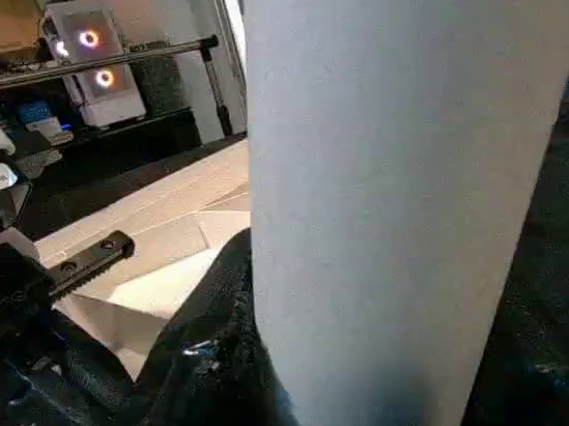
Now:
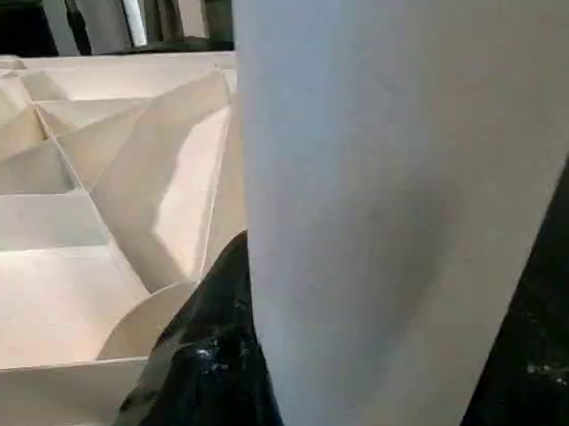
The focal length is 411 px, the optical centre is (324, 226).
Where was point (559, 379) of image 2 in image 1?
on the gripper
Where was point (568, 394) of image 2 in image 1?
on the gripper
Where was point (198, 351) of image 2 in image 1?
on the gripper
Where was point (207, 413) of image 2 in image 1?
on the gripper
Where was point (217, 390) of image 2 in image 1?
on the gripper
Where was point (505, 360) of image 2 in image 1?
on the gripper
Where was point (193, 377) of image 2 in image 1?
on the gripper
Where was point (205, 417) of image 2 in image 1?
on the gripper
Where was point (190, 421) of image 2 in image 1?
on the gripper
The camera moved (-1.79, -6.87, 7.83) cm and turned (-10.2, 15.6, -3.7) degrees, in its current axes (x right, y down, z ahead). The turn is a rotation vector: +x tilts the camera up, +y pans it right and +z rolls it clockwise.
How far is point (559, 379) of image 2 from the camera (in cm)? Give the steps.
In image 1: it moves with the camera, so can't triangulate
Estimated depth ≈ 6.2 cm
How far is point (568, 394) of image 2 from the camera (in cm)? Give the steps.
In image 1: it moves with the camera, so can't triangulate
Estimated depth ≈ 6.1 cm
